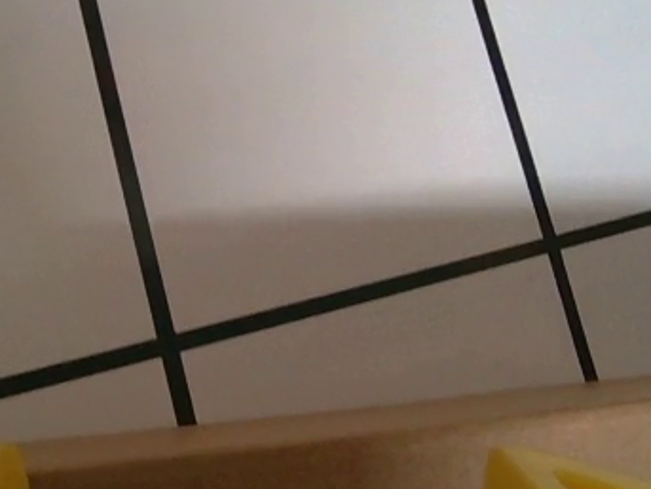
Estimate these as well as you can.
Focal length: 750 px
If I drew a straight line from the surface at (522,281) to the surface at (650,277), how long would it be?
3.9cm.

whether the surface at (190,294) is farther from the viewer than the surface at (522,281)
No.

What depth would a depth sensor at the camera report for the surface at (650,277)?
20.5cm.

Depth reading at the surface at (585,25)?
21.0cm.

how far away is the surface at (640,107) from the camera in this shot
21.3cm.

Estimate the camera's range to the surface at (496,190).
19.1cm.

Straight-line distance, the surface at (496,190) to the surface at (190,294)?
8.2cm.

Depth estimate for the surface at (241,222), please.
16.3cm.

